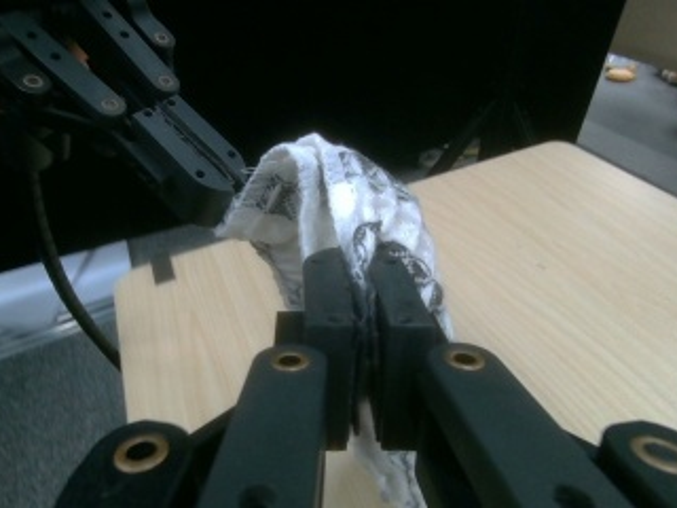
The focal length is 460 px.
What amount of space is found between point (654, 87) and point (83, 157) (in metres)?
2.37

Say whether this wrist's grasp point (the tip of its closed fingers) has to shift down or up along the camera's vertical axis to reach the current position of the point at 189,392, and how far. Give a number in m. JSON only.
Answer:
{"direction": "down", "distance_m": 0.103}

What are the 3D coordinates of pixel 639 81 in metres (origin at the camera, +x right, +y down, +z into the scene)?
(1.388, -0.798, 2.215)

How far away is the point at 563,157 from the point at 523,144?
937 mm

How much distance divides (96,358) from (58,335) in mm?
156

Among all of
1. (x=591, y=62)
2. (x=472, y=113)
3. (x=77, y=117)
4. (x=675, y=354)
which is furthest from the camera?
(x=472, y=113)

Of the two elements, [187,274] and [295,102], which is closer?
[187,274]

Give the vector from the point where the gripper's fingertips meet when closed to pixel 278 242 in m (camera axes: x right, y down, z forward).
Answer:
(-0.020, -0.010, 0.031)

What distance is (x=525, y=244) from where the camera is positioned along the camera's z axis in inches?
18.72

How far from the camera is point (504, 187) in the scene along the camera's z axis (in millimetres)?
554

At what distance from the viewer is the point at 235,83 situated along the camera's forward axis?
1025 mm

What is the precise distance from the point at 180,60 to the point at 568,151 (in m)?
0.76

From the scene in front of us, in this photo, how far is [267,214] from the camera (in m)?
0.14

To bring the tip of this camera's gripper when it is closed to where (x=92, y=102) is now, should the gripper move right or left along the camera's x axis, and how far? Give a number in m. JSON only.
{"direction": "left", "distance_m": 0.076}

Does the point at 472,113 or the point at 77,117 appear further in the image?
the point at 472,113

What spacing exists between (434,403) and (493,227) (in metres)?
0.46

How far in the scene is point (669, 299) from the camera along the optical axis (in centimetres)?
41.5

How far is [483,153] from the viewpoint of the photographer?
61.89 inches

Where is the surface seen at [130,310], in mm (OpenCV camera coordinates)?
(-198, 53, 424)

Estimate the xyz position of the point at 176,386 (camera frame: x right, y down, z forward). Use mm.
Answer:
(-130, 106, 360)

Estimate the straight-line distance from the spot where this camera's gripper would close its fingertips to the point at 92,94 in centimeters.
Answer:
9.7

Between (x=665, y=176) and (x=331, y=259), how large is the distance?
6.270ft

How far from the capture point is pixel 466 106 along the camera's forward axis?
142.5 cm

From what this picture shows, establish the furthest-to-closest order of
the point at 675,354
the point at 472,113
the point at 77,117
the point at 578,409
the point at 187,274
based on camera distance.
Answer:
the point at 472,113
the point at 187,274
the point at 675,354
the point at 578,409
the point at 77,117

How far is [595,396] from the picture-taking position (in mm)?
346

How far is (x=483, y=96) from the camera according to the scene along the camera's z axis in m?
1.43

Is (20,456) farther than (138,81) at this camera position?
Yes
